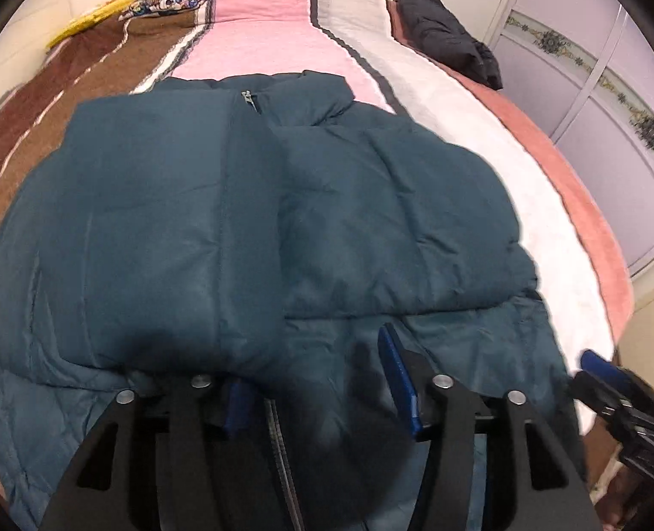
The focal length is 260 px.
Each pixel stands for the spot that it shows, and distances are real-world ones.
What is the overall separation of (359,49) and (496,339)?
0.673m

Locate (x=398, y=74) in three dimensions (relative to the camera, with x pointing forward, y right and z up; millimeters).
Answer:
(425, 150, 393)

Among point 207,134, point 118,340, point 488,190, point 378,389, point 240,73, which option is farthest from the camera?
point 240,73

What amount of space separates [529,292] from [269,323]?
234 millimetres

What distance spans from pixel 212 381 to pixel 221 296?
0.093 ft

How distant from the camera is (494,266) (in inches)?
7.32

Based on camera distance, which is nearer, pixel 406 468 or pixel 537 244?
pixel 406 468

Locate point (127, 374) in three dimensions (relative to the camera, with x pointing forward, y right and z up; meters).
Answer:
(0.088, -0.091, -0.050)

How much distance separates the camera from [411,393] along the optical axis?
0.232 ft

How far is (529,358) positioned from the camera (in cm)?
15.8

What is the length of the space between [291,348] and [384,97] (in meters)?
0.365

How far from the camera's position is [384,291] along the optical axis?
0.153 m

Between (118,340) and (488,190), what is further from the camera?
(488,190)

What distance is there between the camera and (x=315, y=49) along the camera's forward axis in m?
0.421

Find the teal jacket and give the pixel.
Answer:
(323, 226)

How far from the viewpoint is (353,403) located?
124 mm

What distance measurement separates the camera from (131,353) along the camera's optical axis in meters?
0.074

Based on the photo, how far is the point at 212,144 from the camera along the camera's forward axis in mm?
101
